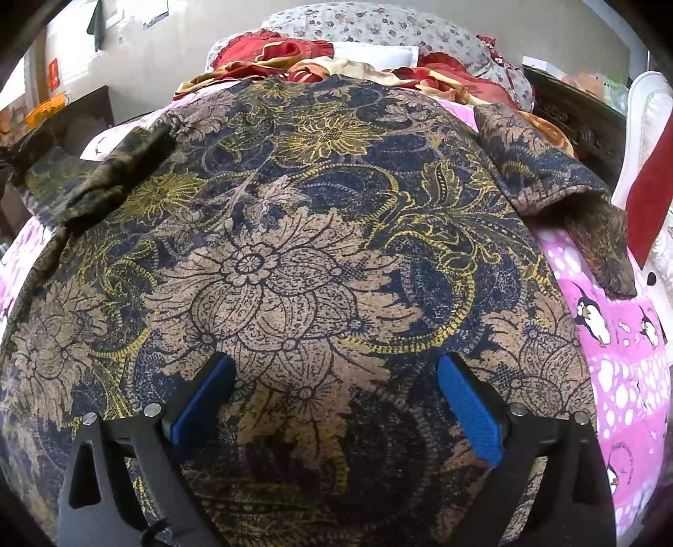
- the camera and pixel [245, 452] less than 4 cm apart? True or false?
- false
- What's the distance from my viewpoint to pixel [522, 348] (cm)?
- 10.4 cm
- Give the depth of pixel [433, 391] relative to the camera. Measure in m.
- 0.096 m
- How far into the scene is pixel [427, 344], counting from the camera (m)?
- 0.110 m
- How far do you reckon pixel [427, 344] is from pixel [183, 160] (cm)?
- 27.5 cm
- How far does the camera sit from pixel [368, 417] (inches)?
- 3.6 in
